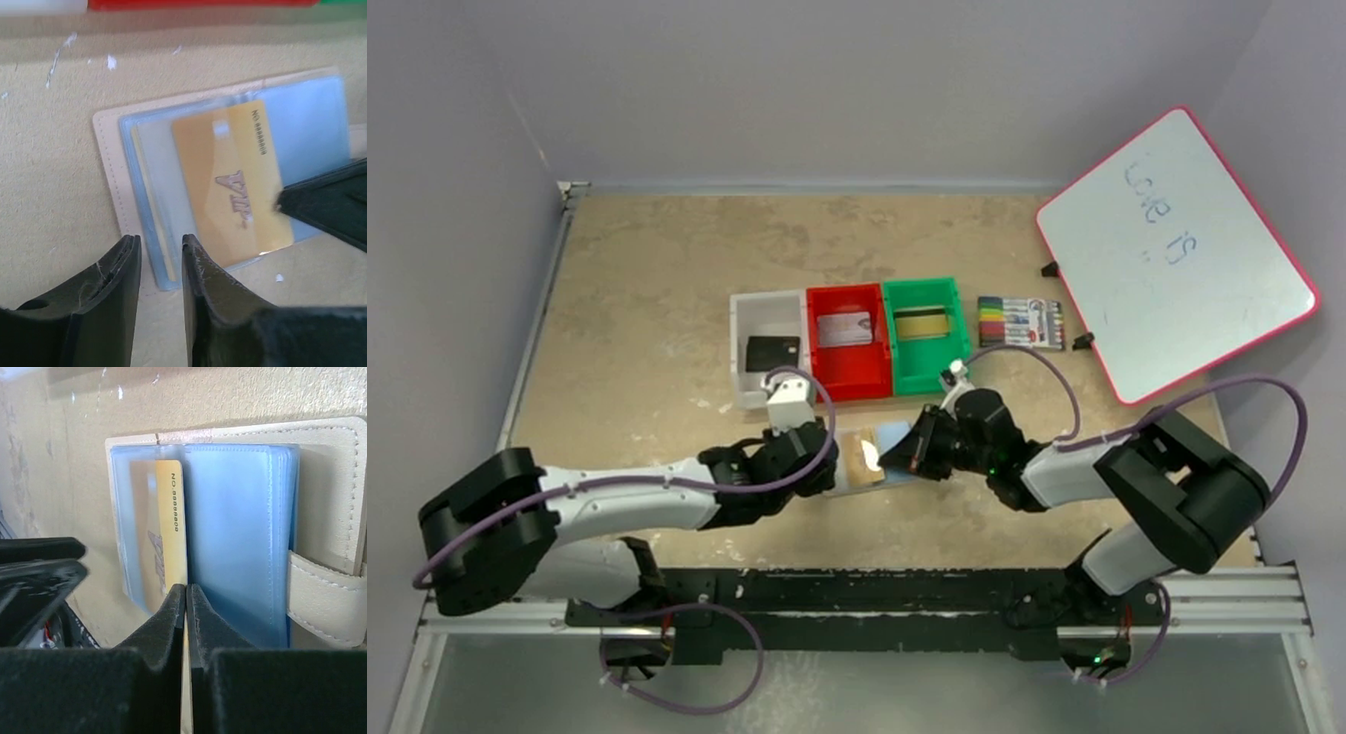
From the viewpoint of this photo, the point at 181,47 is eighteen centimetres away.
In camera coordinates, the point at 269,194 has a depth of nineteen centimetres.
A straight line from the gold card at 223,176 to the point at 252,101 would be four centimetres long.
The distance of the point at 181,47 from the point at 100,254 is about twelve centimetres.
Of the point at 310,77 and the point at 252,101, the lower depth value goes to the point at 252,101.
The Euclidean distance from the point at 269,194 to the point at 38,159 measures thirteen centimetres.
